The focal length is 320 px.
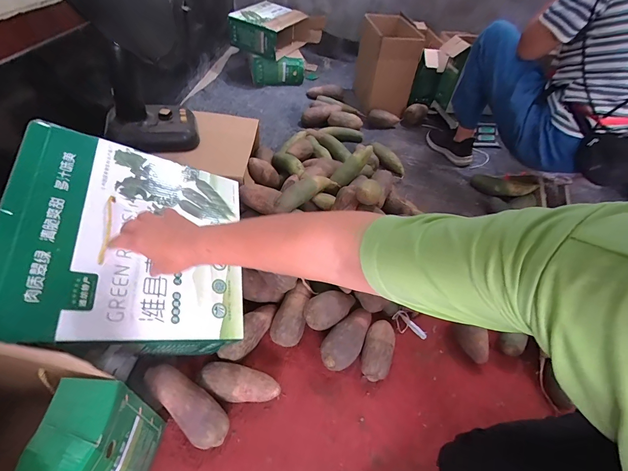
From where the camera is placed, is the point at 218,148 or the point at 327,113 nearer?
the point at 218,148

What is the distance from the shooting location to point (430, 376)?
722mm

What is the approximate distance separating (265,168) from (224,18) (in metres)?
1.411

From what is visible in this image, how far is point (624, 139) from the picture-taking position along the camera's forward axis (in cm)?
81.8

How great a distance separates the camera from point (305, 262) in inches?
13.21

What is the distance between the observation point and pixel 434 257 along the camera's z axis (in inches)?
9.15

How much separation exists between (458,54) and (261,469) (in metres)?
1.477

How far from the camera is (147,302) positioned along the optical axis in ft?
1.649

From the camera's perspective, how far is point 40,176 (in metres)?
0.483

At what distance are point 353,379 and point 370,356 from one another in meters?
0.067

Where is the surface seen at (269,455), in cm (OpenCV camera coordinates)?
(-8.2, 40.5, 58.6)

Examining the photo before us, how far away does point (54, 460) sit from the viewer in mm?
350

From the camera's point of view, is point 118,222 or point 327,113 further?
point 327,113

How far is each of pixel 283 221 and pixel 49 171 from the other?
411 mm

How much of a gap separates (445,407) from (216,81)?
166.7 cm

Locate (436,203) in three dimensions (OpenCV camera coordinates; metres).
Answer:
(0.437, -0.113, 1.131)

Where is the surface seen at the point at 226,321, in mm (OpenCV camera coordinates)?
(-157, 154, 571)

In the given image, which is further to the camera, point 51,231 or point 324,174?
point 324,174

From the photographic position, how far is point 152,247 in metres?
0.398

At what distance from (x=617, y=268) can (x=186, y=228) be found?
0.412 metres

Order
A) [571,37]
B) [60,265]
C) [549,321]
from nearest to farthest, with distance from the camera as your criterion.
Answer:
[549,321], [60,265], [571,37]

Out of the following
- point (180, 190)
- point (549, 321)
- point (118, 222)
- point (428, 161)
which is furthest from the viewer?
point (428, 161)

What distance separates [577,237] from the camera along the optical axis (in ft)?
0.571
